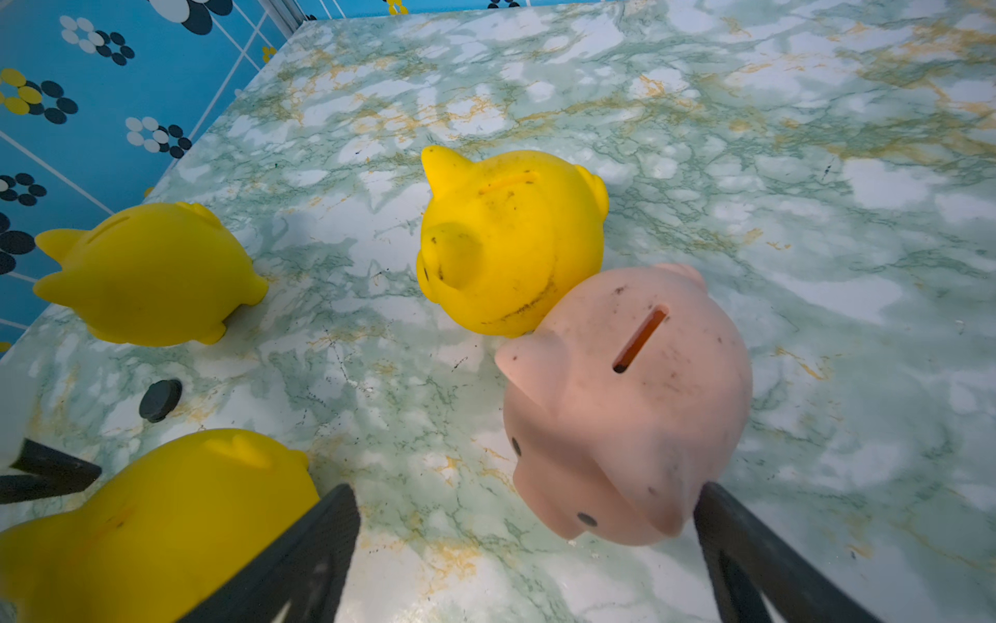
### How wide is the pink bank where the fingers would close on it in millimetres? Leave out the unit.
96

### What's the depth to the pink bank in millimetres? Leave out the unit.
121

